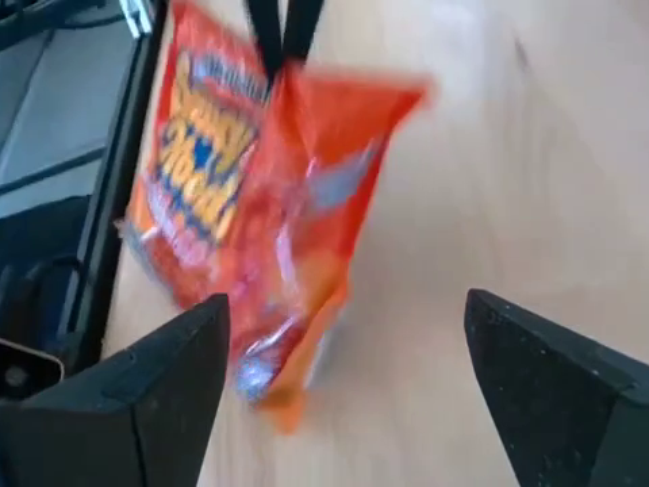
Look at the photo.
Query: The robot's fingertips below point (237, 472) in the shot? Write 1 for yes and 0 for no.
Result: 0
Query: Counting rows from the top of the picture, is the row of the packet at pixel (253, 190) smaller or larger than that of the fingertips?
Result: smaller
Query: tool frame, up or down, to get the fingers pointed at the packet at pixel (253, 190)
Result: up
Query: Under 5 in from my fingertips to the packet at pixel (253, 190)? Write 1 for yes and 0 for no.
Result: 1
